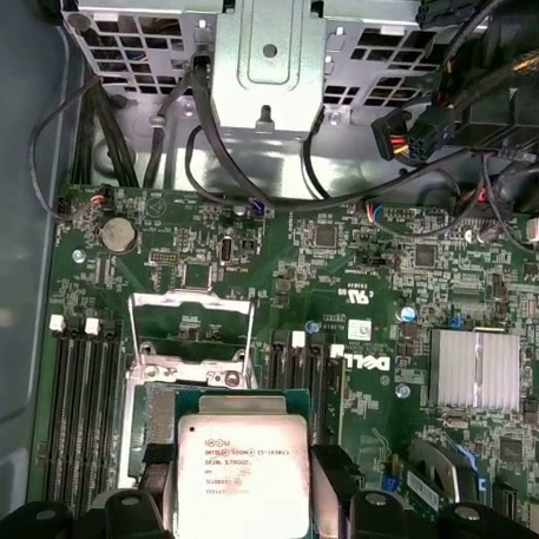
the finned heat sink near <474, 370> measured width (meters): 0.046
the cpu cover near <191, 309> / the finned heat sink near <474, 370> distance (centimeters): 16.0
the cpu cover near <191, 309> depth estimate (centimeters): 27.5
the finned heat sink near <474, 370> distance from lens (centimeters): 25.2
